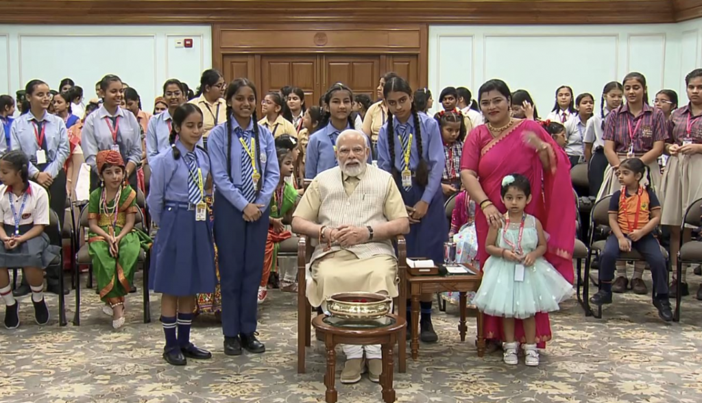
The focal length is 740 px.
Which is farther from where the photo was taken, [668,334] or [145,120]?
[145,120]

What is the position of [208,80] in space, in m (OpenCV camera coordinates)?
(-0.96, -0.81, 4.95)

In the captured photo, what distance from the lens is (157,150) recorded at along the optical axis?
20.3ft

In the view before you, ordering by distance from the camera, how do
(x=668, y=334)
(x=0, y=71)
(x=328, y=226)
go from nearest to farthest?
(x=328, y=226), (x=668, y=334), (x=0, y=71)

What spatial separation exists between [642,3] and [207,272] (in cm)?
896

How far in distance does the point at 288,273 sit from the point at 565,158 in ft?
8.40

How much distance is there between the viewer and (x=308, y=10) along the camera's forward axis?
10.8 m

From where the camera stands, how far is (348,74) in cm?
1117

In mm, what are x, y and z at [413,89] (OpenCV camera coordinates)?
(946, -1709, 11227)

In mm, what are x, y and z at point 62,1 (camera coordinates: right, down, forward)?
(-4158, -2882, 10617)

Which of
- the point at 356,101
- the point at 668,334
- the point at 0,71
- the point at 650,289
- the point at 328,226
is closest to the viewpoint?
the point at 328,226

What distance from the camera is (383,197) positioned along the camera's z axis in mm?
4012

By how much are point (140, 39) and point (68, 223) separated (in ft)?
19.2

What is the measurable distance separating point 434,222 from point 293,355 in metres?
1.15

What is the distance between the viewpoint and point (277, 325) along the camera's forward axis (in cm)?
489

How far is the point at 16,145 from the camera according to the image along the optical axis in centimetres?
586

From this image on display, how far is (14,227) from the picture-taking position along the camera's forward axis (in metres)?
4.91

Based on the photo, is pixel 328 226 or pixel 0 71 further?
pixel 0 71

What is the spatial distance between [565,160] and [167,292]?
7.52 ft

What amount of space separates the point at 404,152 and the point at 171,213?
4.63 ft

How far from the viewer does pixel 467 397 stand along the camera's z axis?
11.6 feet

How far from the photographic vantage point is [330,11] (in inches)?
426

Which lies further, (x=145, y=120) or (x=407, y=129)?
(x=145, y=120)
